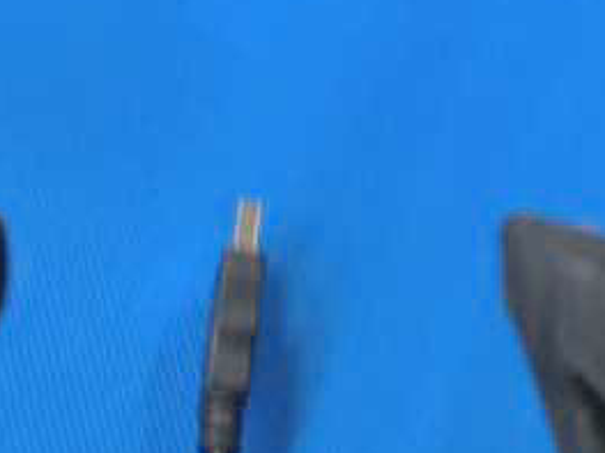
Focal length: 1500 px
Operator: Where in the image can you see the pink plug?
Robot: not visible
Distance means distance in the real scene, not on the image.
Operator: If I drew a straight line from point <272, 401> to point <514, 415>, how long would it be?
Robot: 1.7 in
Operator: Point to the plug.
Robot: <231, 313>
